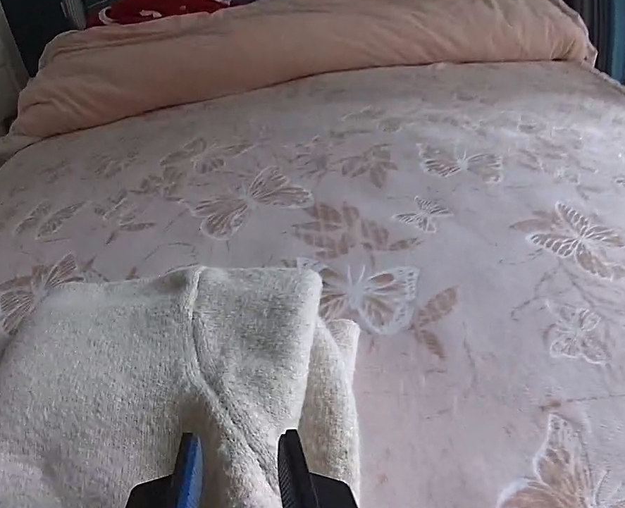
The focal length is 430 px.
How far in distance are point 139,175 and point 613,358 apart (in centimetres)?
65.3

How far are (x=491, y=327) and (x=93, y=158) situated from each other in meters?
0.739

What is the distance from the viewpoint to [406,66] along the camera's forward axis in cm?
104.5

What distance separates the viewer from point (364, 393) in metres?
0.288

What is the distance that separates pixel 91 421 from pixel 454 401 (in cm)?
23.2

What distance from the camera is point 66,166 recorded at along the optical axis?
74.1cm

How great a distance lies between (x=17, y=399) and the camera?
0.211 metres

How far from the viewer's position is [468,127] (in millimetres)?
677

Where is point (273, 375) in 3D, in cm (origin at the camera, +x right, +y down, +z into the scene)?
(-2.1, 6.5, 22.8)

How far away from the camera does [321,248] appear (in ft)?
1.410

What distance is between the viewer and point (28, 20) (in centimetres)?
161.1

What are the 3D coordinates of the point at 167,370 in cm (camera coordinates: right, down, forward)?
(-8.4, 6.7, 23.7)

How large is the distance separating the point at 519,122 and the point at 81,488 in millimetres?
815

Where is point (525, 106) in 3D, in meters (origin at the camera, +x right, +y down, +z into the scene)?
(0.441, -0.317, 0.790)

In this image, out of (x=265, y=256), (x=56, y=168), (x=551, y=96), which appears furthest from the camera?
(x=551, y=96)

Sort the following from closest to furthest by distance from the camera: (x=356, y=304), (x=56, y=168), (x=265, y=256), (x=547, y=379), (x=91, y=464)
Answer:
1. (x=91, y=464)
2. (x=547, y=379)
3. (x=356, y=304)
4. (x=265, y=256)
5. (x=56, y=168)

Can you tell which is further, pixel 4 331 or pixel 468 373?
pixel 4 331

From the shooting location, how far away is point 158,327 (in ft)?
0.880

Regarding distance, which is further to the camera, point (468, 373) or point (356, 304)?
point (356, 304)

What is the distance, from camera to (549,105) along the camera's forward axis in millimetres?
807

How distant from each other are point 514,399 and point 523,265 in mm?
158

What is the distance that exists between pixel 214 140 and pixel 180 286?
18.47 inches
